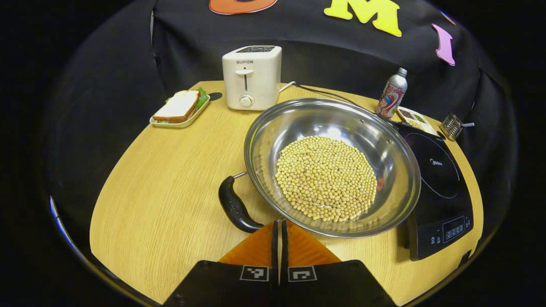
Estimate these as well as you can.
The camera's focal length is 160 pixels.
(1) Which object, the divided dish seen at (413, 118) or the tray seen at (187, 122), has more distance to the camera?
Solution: divided dish
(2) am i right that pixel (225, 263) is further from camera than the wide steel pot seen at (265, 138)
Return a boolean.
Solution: False
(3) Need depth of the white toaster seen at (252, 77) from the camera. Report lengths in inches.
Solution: 11.7
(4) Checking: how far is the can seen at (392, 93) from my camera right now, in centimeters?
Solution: 31.8
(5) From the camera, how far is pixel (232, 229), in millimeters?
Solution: 187
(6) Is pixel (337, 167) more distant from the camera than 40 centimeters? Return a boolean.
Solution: False
